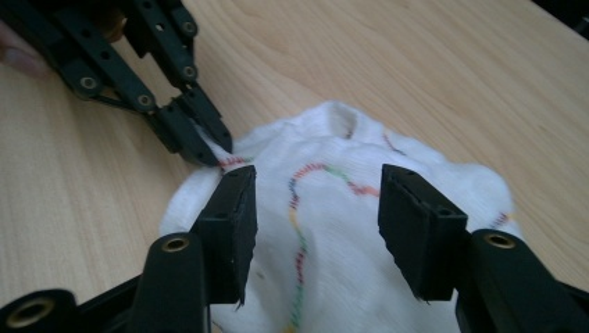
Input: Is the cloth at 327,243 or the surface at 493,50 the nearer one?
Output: cloth at 327,243
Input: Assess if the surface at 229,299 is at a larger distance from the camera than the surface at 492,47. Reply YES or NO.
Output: NO.
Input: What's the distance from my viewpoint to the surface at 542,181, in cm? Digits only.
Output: 22.3
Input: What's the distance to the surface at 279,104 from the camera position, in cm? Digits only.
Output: 22.1
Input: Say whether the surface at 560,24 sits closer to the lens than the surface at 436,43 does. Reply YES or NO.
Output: NO.
